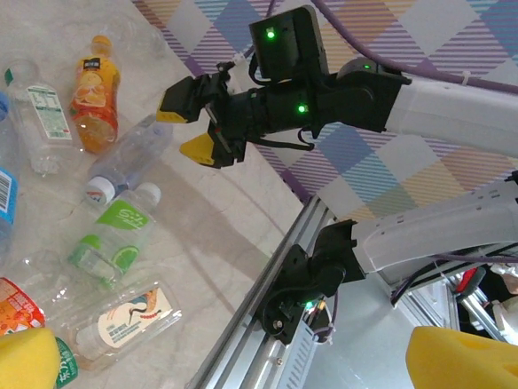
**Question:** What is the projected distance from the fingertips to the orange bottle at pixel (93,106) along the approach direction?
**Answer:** approx. 0.371 m

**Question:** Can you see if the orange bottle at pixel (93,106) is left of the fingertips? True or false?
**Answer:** true

